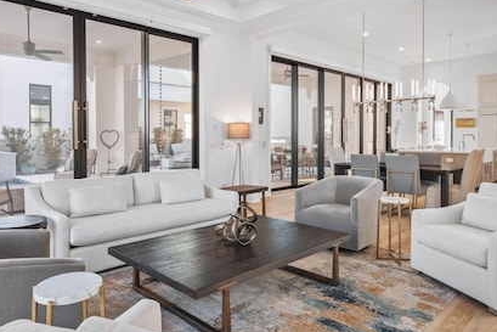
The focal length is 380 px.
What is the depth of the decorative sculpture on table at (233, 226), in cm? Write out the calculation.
Edges: (215, 229), (256, 229)
True size: about 31.1 cm
Size in the image = 256 - 215 = 41 px
Depth = focal length * true size / size in the image = 380 * 31.1 / 41 = 288.2 cm
